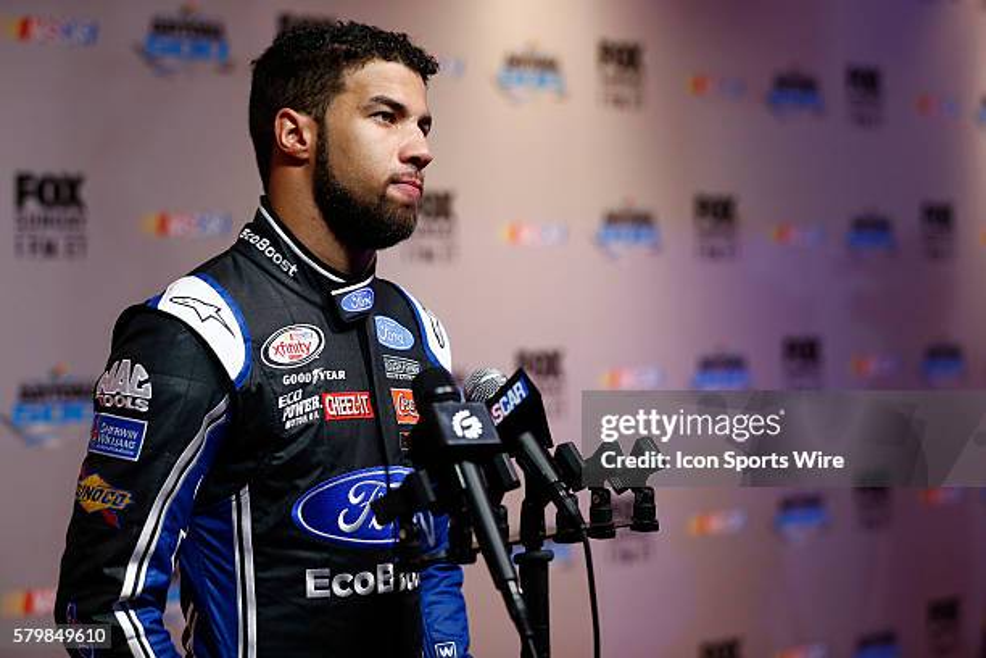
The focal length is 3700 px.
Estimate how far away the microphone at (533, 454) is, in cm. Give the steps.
Opposite edges: (467, 377), (584, 524)
True span across the view ≈ 18.5 cm
Apparent span = √((584 − 467)² + (524 − 377)²) = 188 px
Depth = focal length × true span ÷ apparent span = 3700 × 18.5 ÷ 188 = 364.1 cm
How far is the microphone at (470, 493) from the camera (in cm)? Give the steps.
Opposite edges: (427, 369), (538, 657)
True span across the view ≈ 29.7 cm
Apparent span = √((538 − 427)² + (657 − 369)²) = 309 px
Depth = focal length × true span ÷ apparent span = 3700 × 29.7 ÷ 309 = 355.6 cm
